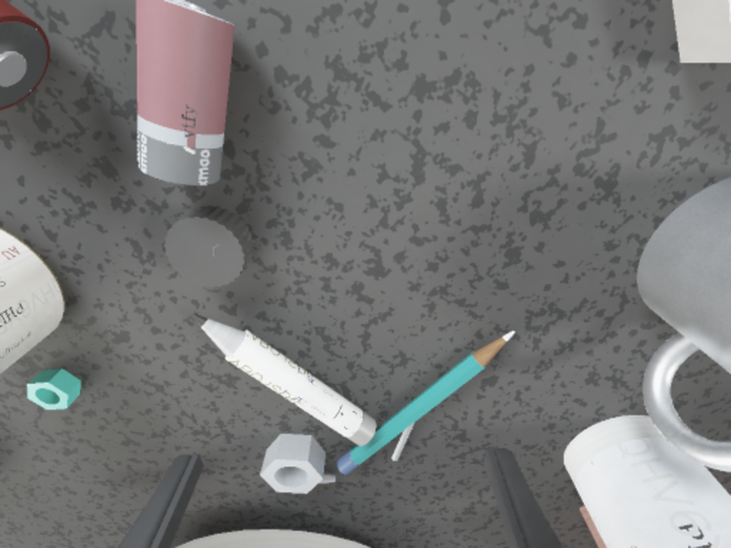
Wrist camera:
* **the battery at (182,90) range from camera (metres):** 0.105
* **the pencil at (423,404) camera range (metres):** 0.192
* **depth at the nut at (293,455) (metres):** 0.205
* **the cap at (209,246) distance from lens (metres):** 0.142
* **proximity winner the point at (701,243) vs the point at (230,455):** point at (701,243)
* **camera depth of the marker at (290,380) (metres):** 0.176
